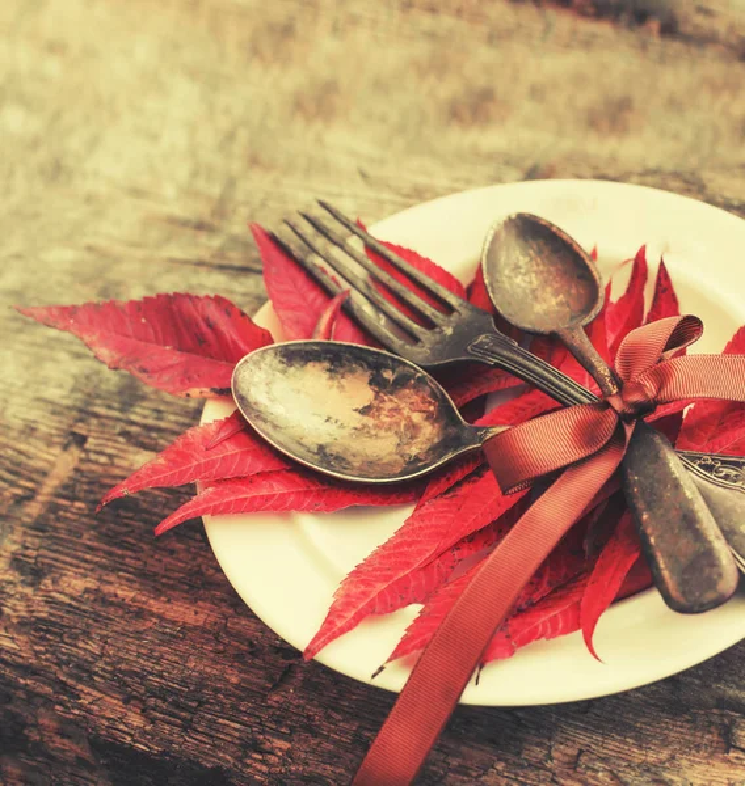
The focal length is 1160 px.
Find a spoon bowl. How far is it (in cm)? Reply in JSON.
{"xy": [350, 411], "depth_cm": 33.2}
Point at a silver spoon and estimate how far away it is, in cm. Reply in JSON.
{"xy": [652, 465], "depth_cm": 29.1}
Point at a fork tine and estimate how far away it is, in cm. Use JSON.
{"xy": [396, 260], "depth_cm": 36.1}
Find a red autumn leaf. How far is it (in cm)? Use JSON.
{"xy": [283, 497], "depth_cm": 31.9}
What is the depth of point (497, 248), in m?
0.356
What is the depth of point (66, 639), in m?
0.351
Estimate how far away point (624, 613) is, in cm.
29.5
